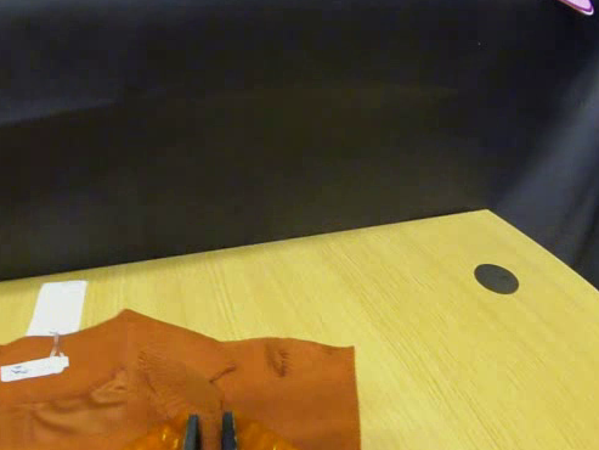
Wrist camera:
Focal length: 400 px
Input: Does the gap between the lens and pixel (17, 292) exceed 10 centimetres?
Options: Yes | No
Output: Yes
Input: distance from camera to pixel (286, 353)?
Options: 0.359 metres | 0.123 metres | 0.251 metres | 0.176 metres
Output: 0.251 metres
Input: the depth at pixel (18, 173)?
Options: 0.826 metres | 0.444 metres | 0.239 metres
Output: 0.239 metres
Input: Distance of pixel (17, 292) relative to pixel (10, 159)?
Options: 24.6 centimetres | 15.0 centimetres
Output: 15.0 centimetres
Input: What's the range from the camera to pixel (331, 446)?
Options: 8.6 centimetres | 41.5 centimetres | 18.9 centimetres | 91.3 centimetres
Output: 18.9 centimetres
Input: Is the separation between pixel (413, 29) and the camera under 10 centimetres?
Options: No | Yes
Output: No
